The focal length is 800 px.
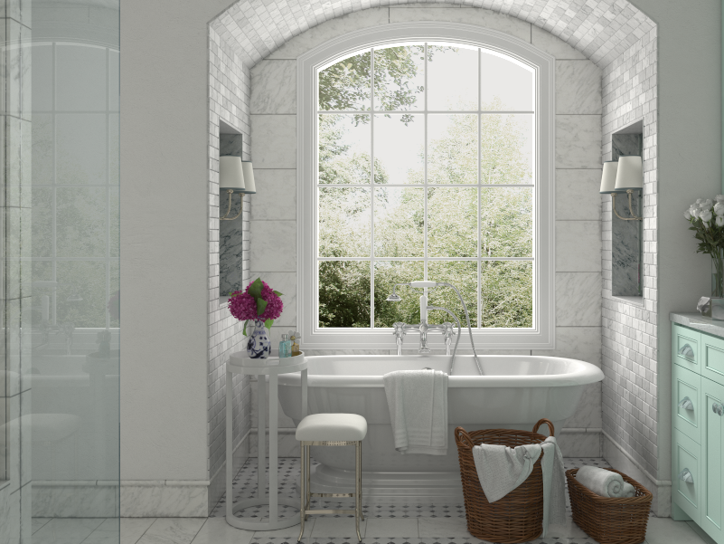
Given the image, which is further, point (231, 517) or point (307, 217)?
point (307, 217)

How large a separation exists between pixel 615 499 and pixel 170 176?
9.53 ft

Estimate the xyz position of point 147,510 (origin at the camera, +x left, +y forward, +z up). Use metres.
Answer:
(1.19, 4.58, -1.32)

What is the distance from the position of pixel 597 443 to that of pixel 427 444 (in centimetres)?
172

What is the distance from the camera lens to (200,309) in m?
4.52

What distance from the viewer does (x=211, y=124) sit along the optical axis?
4.51 metres

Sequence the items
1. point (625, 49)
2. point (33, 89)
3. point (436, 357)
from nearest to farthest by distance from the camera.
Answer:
point (33, 89), point (625, 49), point (436, 357)

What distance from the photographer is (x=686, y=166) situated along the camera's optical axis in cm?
435

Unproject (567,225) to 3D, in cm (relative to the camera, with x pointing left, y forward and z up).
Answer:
(-145, 559, 33)

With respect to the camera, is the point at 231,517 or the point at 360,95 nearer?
the point at 231,517

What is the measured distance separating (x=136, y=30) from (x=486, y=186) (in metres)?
2.55

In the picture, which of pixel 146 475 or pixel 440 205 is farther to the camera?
pixel 440 205

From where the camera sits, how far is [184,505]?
4.57 metres

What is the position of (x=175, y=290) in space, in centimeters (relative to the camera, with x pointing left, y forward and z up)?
(103, 452, -10)

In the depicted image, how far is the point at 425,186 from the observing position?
5657 mm

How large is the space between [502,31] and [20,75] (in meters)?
3.88

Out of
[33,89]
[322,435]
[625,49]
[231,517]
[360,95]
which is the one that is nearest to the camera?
[33,89]

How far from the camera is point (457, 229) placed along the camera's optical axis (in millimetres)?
10705

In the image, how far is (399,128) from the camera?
10676mm

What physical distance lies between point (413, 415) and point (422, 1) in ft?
9.46

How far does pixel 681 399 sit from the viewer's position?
425 centimetres

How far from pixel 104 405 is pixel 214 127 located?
1.97 metres

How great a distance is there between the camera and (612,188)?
5.05 m
